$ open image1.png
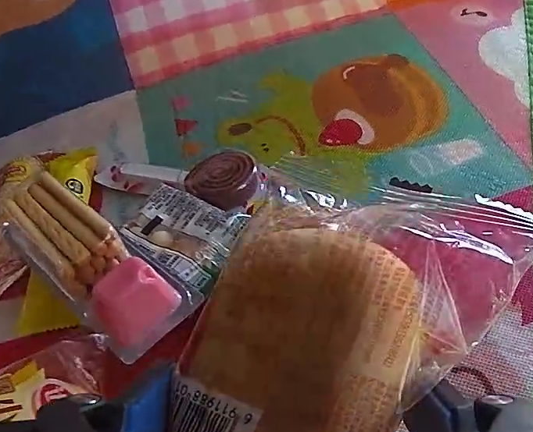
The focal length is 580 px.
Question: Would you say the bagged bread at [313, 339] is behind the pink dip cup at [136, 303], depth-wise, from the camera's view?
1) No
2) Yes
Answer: 1

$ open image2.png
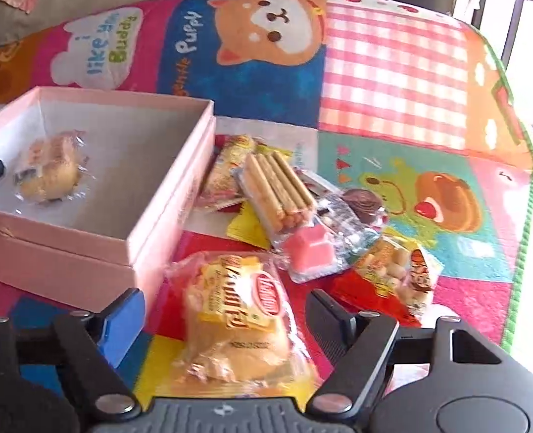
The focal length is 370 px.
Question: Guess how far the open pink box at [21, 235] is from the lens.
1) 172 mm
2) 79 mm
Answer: 1

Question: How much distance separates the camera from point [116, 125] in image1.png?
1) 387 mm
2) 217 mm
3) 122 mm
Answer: 1

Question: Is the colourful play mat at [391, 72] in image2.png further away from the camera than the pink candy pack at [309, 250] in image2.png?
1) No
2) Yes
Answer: 2

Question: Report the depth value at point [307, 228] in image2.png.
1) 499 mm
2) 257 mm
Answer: 2

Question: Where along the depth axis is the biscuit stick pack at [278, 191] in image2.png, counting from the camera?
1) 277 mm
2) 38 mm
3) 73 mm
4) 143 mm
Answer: 1

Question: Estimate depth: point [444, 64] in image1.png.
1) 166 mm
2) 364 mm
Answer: 2

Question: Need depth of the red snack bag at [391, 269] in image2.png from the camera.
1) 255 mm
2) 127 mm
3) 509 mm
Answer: 1

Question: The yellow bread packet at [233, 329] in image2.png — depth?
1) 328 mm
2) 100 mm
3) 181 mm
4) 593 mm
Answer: 3

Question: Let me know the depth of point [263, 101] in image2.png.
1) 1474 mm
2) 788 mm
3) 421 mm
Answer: 3

